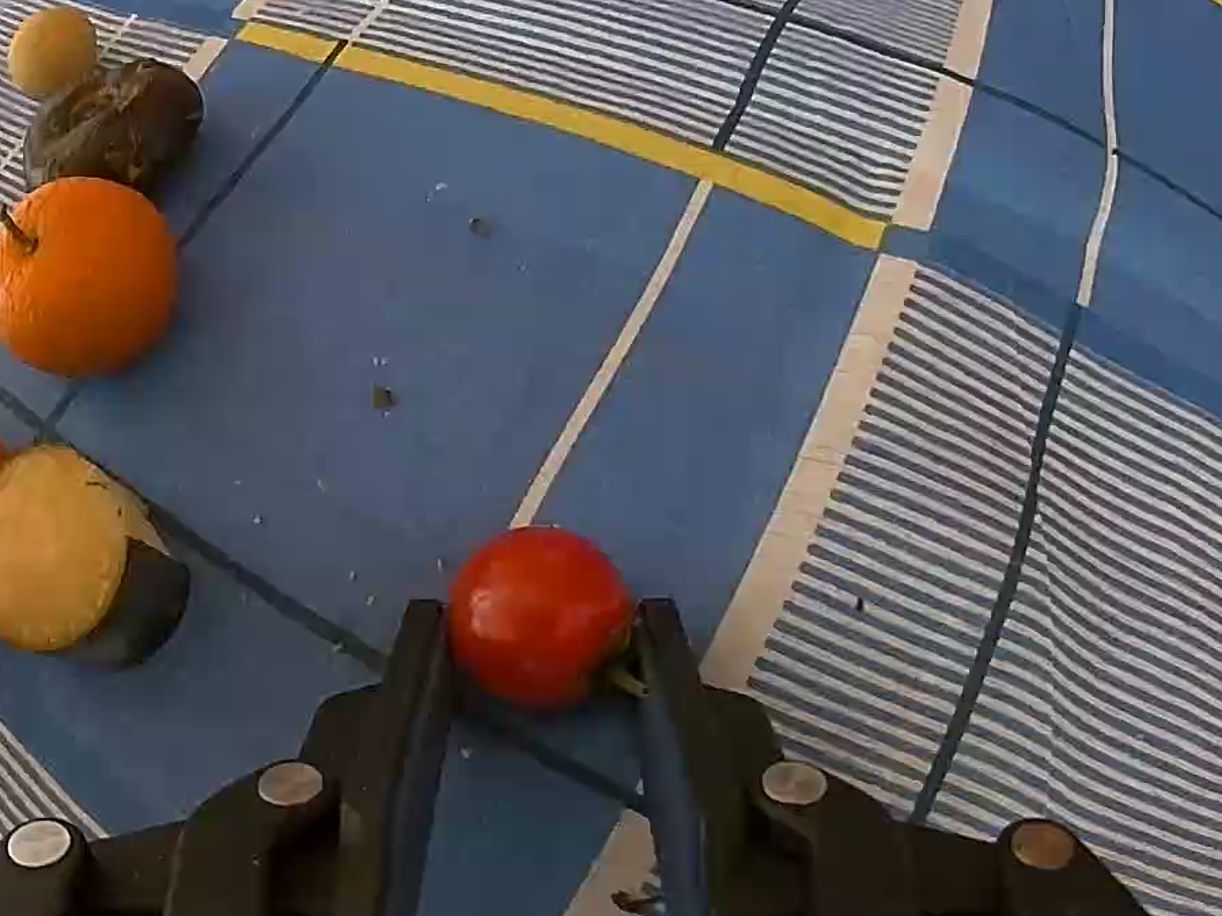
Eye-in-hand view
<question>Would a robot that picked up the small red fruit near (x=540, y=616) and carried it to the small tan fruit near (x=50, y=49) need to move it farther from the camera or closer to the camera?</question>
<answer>farther</answer>
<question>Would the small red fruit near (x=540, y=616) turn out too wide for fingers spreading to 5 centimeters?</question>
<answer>no</answer>
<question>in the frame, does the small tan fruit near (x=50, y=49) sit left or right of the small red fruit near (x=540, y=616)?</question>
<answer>left</answer>
